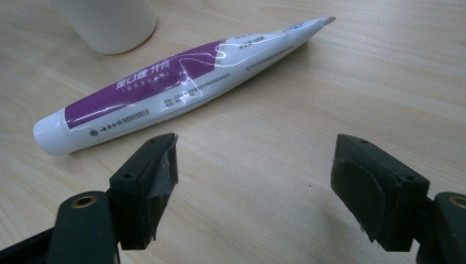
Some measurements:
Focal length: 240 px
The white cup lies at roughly 19.5cm from the camera.
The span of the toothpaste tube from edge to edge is 3.5cm.
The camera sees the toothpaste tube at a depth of 15.5cm.
